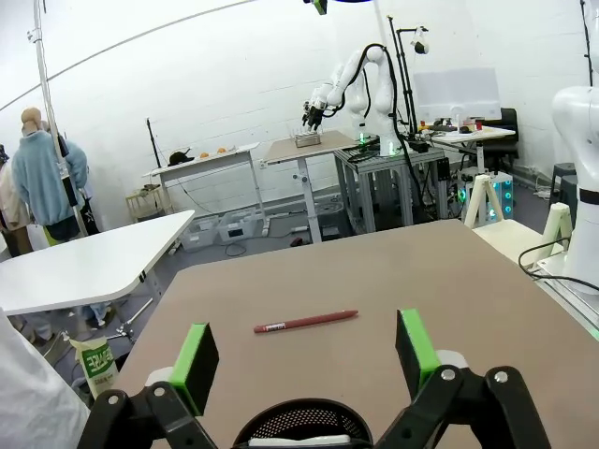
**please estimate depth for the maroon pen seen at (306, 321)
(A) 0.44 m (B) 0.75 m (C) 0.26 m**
A

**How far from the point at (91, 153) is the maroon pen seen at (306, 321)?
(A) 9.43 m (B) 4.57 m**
B

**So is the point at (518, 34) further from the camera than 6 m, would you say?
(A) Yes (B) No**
B

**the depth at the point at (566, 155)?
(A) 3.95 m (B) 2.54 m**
B

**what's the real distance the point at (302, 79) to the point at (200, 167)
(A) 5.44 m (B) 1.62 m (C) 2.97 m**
B

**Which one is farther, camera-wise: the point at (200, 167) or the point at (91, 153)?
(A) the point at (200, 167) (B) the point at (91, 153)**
B

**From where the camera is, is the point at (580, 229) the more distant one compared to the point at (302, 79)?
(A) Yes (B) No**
B

